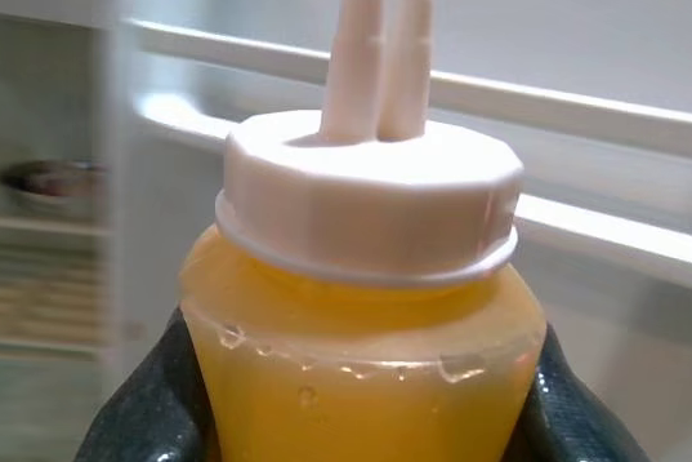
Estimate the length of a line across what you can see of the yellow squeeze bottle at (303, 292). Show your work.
Physical span ≈ 3.9 cm
Edges: (184, 310), (506, 262)
Span in pixels = sqrt((506 - 184)^2 + (310 - 262)^2) = 326 px
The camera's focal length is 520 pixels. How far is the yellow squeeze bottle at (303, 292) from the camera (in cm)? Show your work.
Depth = focal length * physical span / span in pixels = 520 * 3.9 / 326 = 6.2 cm
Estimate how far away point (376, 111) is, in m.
0.06
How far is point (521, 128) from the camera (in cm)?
21.1
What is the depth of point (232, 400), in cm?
6.0
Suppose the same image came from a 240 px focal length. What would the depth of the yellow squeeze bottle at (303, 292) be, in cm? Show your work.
Depth = focal length * physical span / span in pixels = 240 * 3.9 / 326 = 2.9 cm
